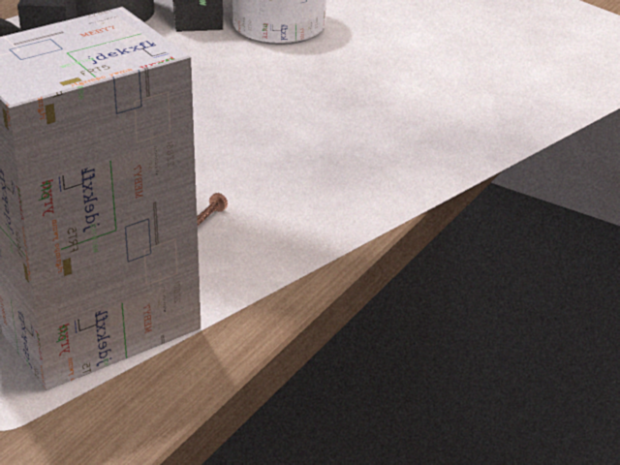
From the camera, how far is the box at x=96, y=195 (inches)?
23.0 in
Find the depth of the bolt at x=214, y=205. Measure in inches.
29.8 in
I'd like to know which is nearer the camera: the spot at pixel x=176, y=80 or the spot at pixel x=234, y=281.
The spot at pixel x=176, y=80
